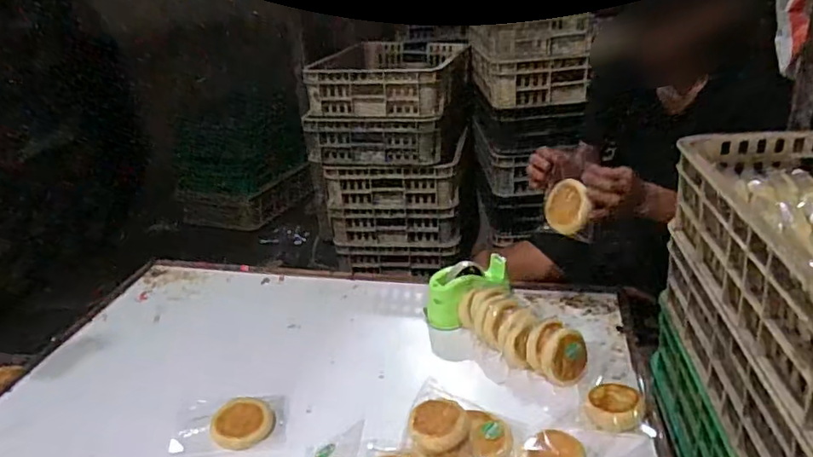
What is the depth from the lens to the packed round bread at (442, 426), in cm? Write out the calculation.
Edge pixels: (407, 426), (469, 426)
Real span parallel to the image plane ≈ 9.8 cm
Apparent span = 469 − 407 = 62 px
Focal length ≈ 550 px
Distance = focal length × real span ÷ apparent span = 550 × 9.8 ÷ 62 = 86.9 cm
